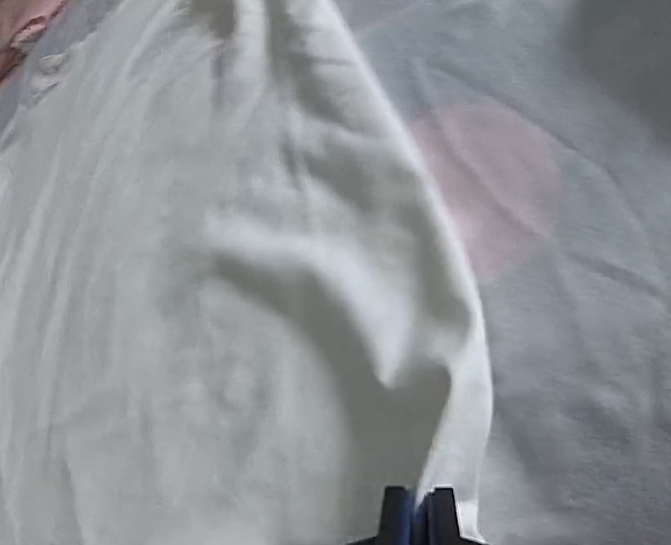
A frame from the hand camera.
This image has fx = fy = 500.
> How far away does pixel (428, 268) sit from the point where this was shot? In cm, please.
approximately 16.3 centimetres
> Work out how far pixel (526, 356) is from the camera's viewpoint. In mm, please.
approximately 138 millimetres
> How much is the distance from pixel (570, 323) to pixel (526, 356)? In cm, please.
approximately 1.7 centimetres
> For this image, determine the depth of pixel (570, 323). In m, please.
approximately 0.134 metres
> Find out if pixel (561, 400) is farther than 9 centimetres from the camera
yes
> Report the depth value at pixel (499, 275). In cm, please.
approximately 15.1 centimetres
